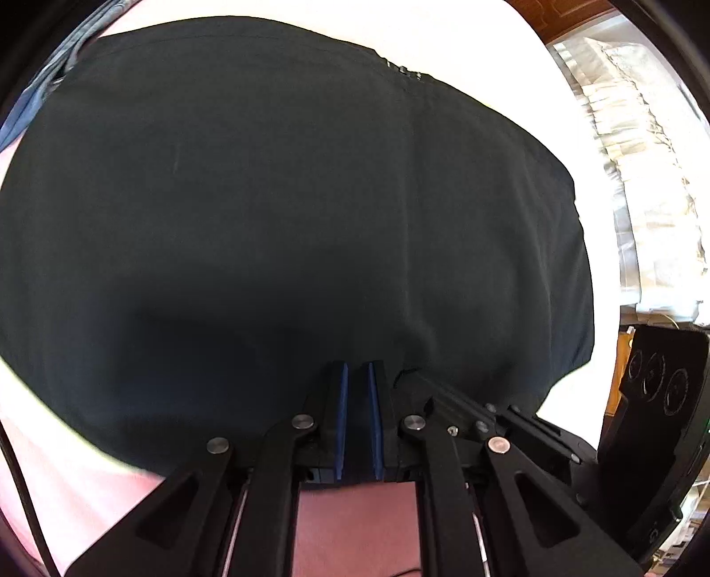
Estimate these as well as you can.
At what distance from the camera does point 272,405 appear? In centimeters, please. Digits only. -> 11.6
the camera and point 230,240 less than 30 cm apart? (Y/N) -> Y
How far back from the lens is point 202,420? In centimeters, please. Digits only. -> 10.5
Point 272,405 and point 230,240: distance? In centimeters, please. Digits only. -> 7.7
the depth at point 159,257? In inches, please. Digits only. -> 3.8
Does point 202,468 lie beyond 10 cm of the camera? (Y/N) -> N
